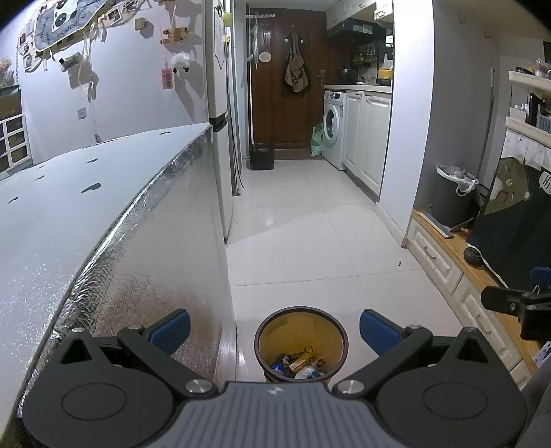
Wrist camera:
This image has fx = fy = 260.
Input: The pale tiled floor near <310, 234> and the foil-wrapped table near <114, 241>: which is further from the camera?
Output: the pale tiled floor
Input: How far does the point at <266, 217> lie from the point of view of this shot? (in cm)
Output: 171.4 centimetres
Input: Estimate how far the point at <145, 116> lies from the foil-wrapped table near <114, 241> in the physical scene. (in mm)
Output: 1128 millimetres
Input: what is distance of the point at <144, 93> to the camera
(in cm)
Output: 89.3 centimetres
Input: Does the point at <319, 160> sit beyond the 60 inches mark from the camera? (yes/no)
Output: yes
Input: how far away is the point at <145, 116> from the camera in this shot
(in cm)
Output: 96.0 centimetres
